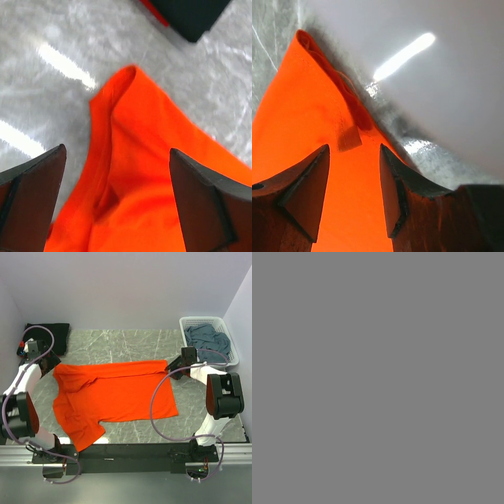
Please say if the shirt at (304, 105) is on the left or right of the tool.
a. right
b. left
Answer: b
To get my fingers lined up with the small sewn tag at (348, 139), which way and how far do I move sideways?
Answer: 0.2 inches left
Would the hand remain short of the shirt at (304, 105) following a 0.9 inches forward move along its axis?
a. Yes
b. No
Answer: a
